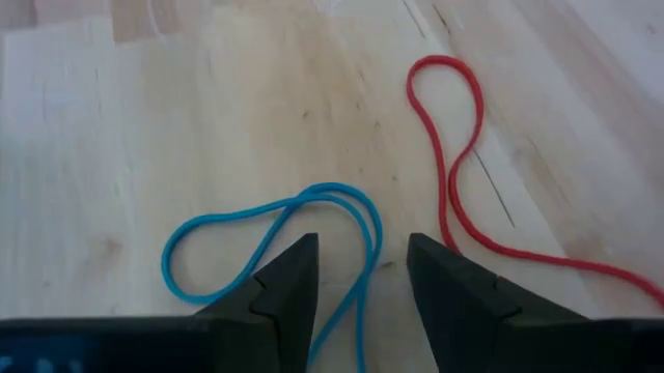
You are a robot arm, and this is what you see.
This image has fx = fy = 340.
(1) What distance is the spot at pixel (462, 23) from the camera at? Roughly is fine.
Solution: 149 mm
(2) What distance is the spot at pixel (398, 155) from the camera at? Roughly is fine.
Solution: 123 mm
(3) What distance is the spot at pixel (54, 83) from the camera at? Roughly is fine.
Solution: 132 mm
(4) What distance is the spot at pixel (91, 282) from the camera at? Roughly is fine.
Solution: 104 mm
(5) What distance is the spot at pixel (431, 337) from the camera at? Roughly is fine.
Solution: 88 mm
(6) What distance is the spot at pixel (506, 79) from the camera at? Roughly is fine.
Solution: 138 mm
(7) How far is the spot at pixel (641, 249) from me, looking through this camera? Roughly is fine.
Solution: 112 mm
